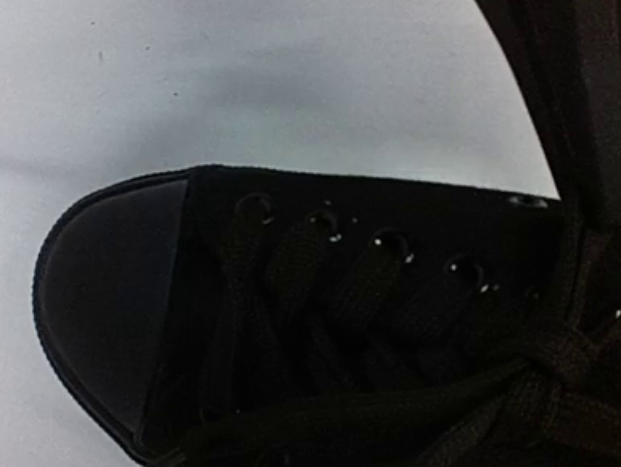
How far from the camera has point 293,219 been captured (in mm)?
117

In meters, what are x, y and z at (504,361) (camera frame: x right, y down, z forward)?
(0.031, 0.021, 0.084)

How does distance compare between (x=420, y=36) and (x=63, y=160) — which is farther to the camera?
(x=63, y=160)

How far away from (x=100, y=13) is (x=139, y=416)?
0.18m

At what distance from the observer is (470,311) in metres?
0.10

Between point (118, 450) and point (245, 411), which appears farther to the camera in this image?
point (118, 450)

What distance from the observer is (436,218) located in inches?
4.29

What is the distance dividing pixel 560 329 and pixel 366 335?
0.04m

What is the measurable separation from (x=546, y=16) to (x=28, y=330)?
0.626 ft

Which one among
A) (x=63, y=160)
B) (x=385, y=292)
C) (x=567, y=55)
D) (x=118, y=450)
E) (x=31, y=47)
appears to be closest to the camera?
(x=567, y=55)

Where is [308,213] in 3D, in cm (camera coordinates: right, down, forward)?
(-0.1, -0.4, 11.6)

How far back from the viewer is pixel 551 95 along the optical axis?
8.2 centimetres

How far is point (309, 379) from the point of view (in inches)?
4.30

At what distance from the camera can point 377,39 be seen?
0.18 m

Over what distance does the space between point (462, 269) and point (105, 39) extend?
0.621ft

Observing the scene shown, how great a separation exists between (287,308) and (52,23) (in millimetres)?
208

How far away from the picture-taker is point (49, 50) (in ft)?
0.74

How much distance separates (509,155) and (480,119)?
15 mm

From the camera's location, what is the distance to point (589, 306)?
0.279ft

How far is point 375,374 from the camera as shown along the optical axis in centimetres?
10.2

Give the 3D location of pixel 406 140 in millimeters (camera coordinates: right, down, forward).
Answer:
(30, -28, 166)

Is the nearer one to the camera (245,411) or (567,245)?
(567,245)

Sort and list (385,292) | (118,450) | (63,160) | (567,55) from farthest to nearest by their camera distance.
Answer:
(63,160) > (118,450) > (385,292) > (567,55)
